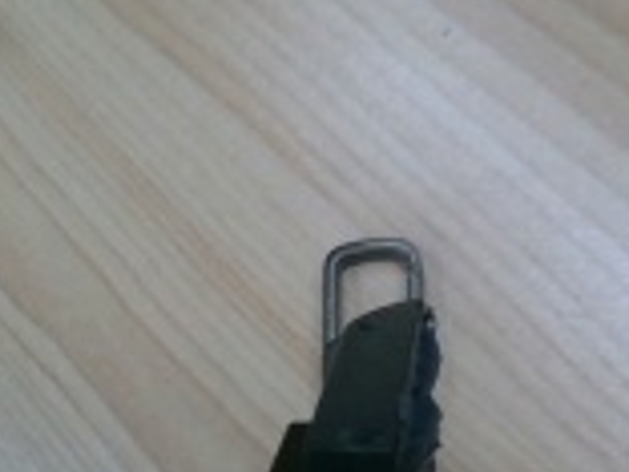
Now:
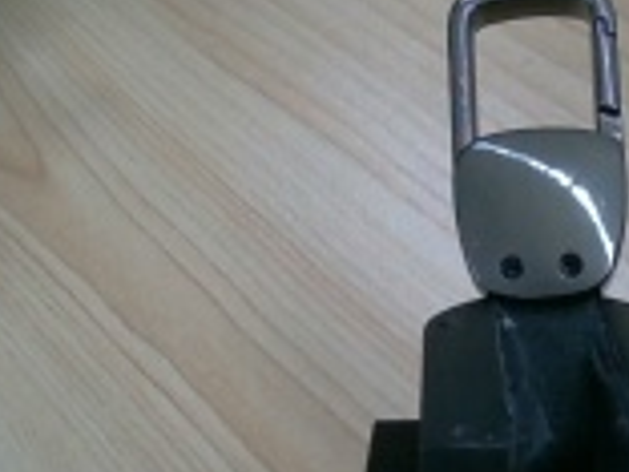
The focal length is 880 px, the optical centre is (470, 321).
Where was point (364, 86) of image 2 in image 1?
[273, 50]
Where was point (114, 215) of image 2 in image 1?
[3, 181]
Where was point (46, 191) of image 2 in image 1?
out of view
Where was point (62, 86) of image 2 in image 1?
out of view
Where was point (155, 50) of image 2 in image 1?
out of view
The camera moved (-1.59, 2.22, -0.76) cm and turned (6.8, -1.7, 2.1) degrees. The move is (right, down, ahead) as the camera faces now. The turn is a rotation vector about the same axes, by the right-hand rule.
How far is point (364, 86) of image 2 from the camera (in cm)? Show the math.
Same point in image 1: (273, 50)
Lens distortion: small
Without the rotation = (273, 50) rotated by (-6.8, 1.7, -2.1) degrees = (298, 169)
Parallax in y = 169 - 86 = 83 px
Pixels from centre = 169 - 321 = -152 px
Depth = (focal length * move down - pixels from centre * move ahead) / parallax = (880 * 2.22 - (-152) * (-0.76)) / 83 = (1953.6 - 115.52) / 83 = 1838.08 / 83 = 22.1 cm
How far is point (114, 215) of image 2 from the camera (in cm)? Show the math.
Same point in image 1: (3, 181)
Lens distortion: small
Without the rotation = (3, 181) rotated by (-6.8, 1.7, -2.1) degrees = (38, 304)
Parallax in y = 304 - 215 = 89 px
Pixels from centre = 304 - 321 = -17 px
Depth = (focal length * move down - pixels from centre * move ahead) / parallax = (880 * 2.22 - (-17) * (-0.76)) / 89 = (1953.6 - 12.92) / 89 = 1940.68 / 89 = 21.8 cm
